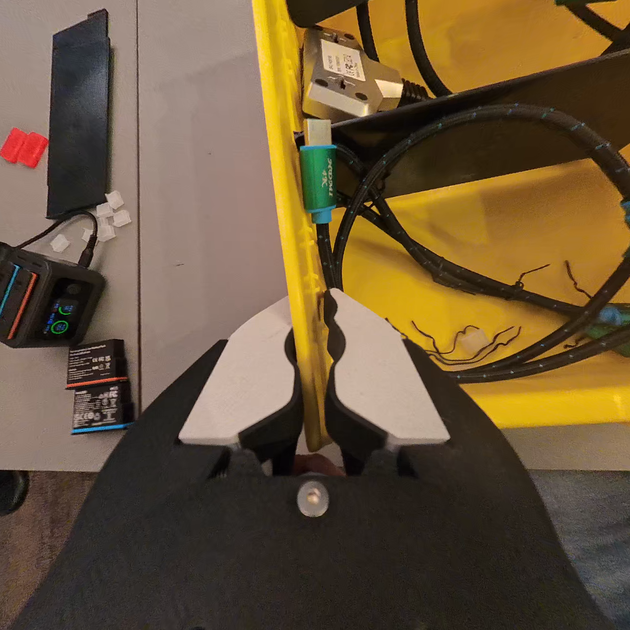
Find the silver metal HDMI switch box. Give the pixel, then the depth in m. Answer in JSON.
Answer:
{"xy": [344, 81], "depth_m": 0.146}

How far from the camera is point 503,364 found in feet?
0.48

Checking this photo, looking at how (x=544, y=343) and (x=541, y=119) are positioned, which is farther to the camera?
(x=544, y=343)

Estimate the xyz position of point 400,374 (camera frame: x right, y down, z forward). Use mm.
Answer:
(26, 18, 80)

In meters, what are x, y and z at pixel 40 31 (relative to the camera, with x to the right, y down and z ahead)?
(-0.317, -0.328, 0.306)

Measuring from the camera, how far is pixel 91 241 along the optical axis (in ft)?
0.83

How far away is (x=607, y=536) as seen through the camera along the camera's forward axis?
169mm

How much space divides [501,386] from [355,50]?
0.696 feet

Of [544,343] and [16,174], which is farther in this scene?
[16,174]

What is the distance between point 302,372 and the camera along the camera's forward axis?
0.10m

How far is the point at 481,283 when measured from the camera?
6.57 inches

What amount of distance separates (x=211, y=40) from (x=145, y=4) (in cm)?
9.6

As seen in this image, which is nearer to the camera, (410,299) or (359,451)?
(359,451)

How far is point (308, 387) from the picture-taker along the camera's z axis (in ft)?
0.33

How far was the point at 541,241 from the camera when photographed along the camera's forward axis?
0.565 feet

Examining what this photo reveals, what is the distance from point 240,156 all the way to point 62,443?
0.31 metres

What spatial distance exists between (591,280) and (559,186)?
0.06 m

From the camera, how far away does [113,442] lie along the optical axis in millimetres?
235

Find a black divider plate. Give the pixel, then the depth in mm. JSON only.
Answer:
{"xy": [477, 136], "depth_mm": 140}
